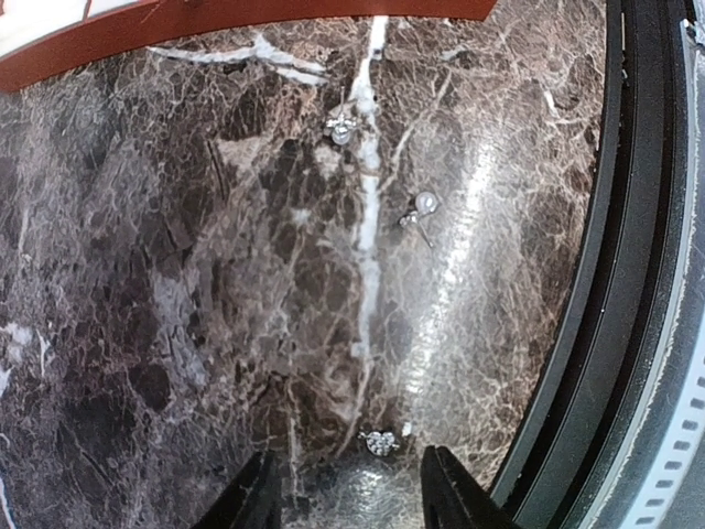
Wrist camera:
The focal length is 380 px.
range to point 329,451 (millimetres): 116
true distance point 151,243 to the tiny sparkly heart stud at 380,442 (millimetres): 101
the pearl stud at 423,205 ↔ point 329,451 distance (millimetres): 86
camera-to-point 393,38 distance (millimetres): 120
